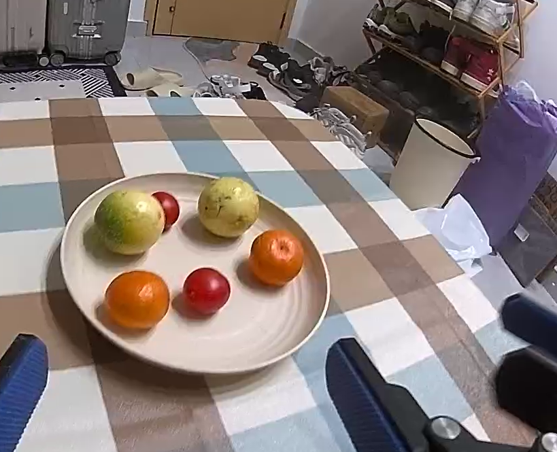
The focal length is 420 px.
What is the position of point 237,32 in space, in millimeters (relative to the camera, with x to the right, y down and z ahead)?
(-200, -1143, 2282)

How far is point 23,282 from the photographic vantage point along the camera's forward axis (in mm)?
244

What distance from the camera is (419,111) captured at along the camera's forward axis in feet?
4.968

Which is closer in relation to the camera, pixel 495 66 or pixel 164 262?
pixel 164 262

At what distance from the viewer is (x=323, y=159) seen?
51.5 cm

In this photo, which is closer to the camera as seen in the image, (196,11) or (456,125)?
(456,125)

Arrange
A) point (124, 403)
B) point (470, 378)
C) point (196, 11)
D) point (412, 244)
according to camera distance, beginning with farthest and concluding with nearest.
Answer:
point (196, 11), point (412, 244), point (470, 378), point (124, 403)

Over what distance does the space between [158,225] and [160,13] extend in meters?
2.109

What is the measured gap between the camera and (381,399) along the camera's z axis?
3.50 inches

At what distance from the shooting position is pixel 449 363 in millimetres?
322

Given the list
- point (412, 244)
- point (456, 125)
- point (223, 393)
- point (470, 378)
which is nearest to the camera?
point (223, 393)

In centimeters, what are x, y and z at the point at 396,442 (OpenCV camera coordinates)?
(2.7, 4.4, 7.7)

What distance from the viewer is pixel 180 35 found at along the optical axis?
2132 millimetres

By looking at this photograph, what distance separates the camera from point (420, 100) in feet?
5.145

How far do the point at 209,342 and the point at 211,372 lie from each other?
3.9 centimetres

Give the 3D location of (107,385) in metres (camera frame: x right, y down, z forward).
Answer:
(-0.096, 0.094, 0.216)

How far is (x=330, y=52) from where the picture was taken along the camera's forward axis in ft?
7.354

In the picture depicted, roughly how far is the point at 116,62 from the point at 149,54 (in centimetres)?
24.9

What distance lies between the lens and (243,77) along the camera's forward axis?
1.876 m

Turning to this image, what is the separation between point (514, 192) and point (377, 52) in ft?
3.071

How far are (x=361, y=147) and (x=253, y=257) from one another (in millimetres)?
1210

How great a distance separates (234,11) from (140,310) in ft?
7.655

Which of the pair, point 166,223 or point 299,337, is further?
point 166,223
